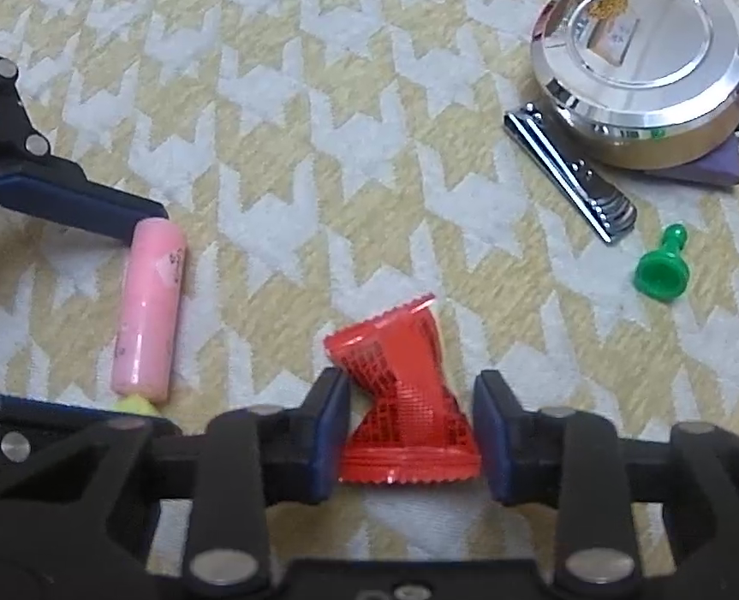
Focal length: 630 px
how far away is the crinkled red foil sachet @ (401, 396) from the camera in this shot
Answer in cm. Leave out the unit. 14.1
How far from the point at (559, 295) is the crinkled red foil sachet @ (401, 396)? Answer in cm. Leave out the unit. 6.9
Would you say the point at (501, 4) lies more than 10 centimeters from where the camera is? yep
Distance from camera: which is greater, the point at (664, 10) or the point at (329, 55)? point at (329, 55)
Estimate the camera's range to the point at (559, 295). Answer in cm. Leave out the unit. 18.4
how far past the point at (693, 369) is the point at (419, 145), depth-wise
Answer in cm. Leave out the unit. 3.8
Give me the depth of the point at (368, 96). Answer in cm. Leave out the unit. 21.9
what's the real distance the point at (693, 369) to the point at (664, 10)
Answer in cm. Leave out the unit. 11.7
